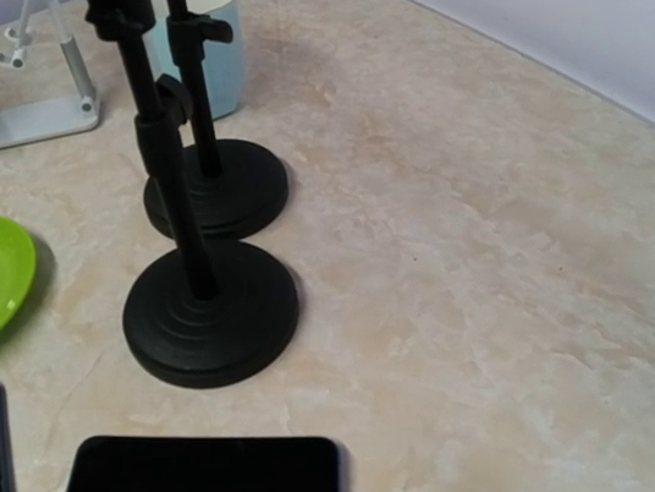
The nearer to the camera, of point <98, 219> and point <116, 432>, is point <116, 432>.
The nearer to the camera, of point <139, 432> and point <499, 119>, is point <139, 432>.
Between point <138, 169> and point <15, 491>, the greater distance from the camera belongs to point <138, 169>.
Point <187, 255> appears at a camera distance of 35.6 centimetres.
